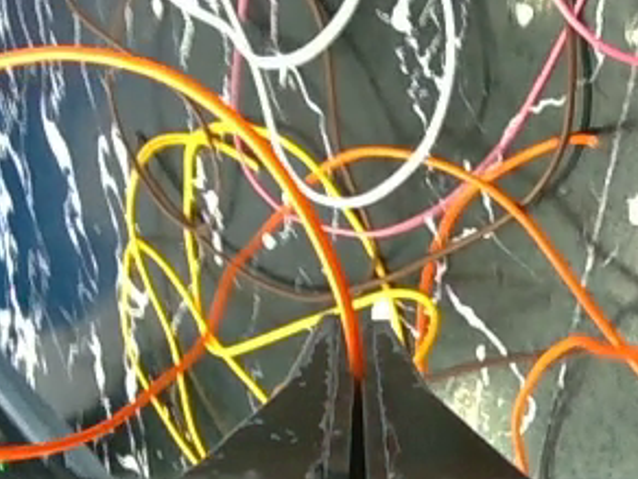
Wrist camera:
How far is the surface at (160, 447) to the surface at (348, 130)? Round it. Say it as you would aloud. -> twenty-one centimetres
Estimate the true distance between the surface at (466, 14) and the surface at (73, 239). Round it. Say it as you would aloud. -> twenty-seven centimetres
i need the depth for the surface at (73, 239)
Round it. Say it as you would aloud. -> forty-one centimetres
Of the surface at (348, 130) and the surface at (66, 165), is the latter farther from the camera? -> yes
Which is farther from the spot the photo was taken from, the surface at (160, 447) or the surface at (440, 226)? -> the surface at (160, 447)
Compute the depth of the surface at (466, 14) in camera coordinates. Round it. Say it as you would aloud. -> nineteen centimetres
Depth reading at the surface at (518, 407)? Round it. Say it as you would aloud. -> twenty-one centimetres
